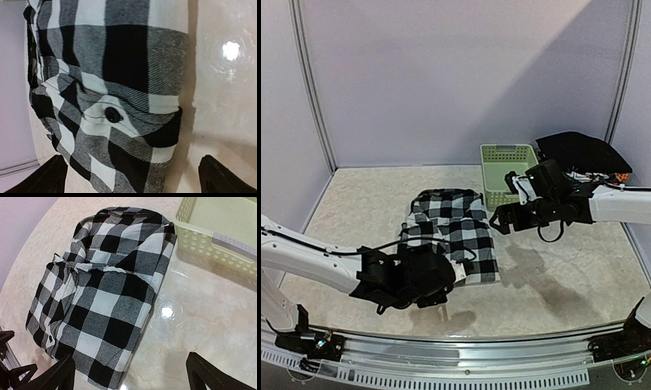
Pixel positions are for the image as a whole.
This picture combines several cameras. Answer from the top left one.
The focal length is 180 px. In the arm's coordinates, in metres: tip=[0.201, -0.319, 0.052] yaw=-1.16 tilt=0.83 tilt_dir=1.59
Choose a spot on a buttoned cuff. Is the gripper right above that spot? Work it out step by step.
Buttoned cuff: at (113, 115)
Spot straight below the gripper: (157, 151)
Offset right in the picture: about -0.036 m
Offset up in the picture: about 0.019 m
Picture right, in the arm's axes = (cos(yaw), sin(yaw)) = (cos(-1.16), sin(-1.16)) = (0.399, -0.917)
Picture up, in the arm's axes = (-sin(yaw), cos(yaw)) = (0.917, 0.399)
Move = offset right * picture right + offset up * picture up = -0.036 * (0.399, -0.917) + 0.019 * (0.917, 0.399) = (0.003, 0.041) m
New position = tip + move = (0.201, -0.319) + (0.003, 0.041) = (0.204, -0.278) m
Length of the move = sqrt(0.003^2 + 0.041^2) = 0.041 m
Lined up (within 0.02 m)? 0.041 >= 0.02, so no
